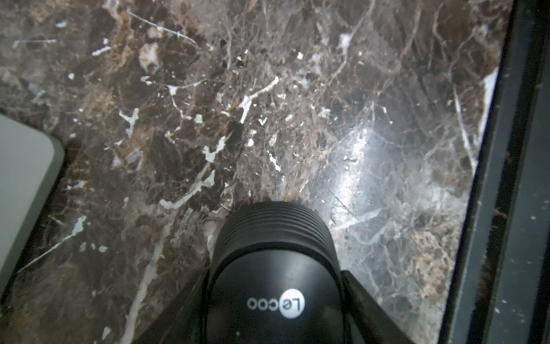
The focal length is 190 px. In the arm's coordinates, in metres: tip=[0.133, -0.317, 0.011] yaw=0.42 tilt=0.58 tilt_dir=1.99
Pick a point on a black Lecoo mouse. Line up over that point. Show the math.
Black Lecoo mouse: pixel (274, 268)
Spot straight below the gripper: (273, 280)
Gap right in the picture ~ 0.001 m
Gap up in the picture ~ 0.014 m
Picture right, in the arm's axes = (cos(yaw), sin(yaw)) = (cos(0.42), sin(0.42)) = (0.913, 0.408)
Picture up, in the arm's axes = (-sin(yaw), cos(yaw)) = (-0.408, 0.913)
Move = gap right * picture right + gap up * picture up = 0.001 * (0.913, 0.408) + 0.014 * (-0.408, 0.913) = (-0.005, 0.013) m
Target = tip + move = (0.133, -0.317) + (-0.005, 0.013) = (0.128, -0.304) m
Distance to move = sqrt((-0.005)**2 + 0.013**2) = 0.014 m
Lined up already (within 0.02 m)? 0.014 < 0.02, so yes
